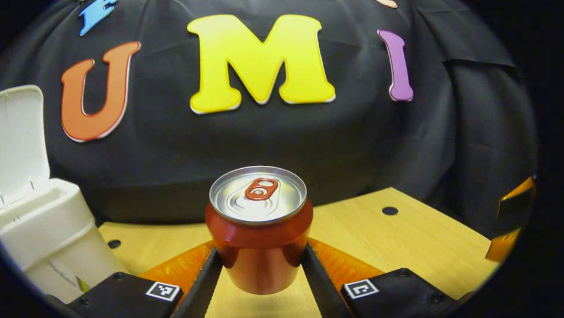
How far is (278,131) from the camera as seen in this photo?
439mm

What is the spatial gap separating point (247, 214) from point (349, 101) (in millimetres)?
460

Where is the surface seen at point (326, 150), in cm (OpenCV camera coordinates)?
(11.5, -2.6, 48.4)

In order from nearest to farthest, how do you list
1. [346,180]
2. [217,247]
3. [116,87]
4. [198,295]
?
1. [198,295]
2. [217,247]
3. [116,87]
4. [346,180]

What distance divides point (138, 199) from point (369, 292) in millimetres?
542

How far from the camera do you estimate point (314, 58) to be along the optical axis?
1.363 ft

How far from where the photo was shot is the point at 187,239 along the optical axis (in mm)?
423

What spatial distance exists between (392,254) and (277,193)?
1.354 feet

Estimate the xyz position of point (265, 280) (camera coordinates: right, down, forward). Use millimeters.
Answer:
(-9, 97, 107)

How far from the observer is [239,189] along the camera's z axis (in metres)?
0.105

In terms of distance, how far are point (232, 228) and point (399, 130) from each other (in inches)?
25.64

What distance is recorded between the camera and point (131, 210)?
0.405 meters

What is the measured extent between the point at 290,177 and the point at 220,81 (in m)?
0.364

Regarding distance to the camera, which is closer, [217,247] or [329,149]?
[217,247]

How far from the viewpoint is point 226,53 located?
1.198 feet

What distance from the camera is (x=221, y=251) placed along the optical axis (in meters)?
0.099

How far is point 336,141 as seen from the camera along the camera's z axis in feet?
1.582

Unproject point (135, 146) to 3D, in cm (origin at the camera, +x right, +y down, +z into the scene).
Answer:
(-34.8, -3.7, 35.4)

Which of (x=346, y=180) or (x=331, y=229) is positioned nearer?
(x=331, y=229)

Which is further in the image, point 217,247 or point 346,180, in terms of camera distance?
point 346,180

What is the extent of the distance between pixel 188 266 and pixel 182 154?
0.362 metres

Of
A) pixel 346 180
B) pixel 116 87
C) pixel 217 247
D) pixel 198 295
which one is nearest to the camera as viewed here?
pixel 198 295

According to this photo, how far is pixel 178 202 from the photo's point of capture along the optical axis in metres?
0.432
